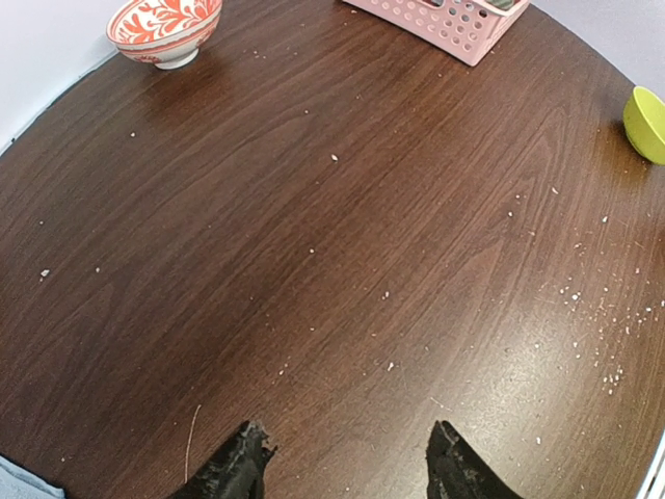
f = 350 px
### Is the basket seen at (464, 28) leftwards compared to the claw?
No.

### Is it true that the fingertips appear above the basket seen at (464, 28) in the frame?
No.

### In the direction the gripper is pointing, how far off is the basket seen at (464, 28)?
293 mm.

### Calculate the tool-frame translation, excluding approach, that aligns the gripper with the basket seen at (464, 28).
Right by 120 mm; up by 182 mm.

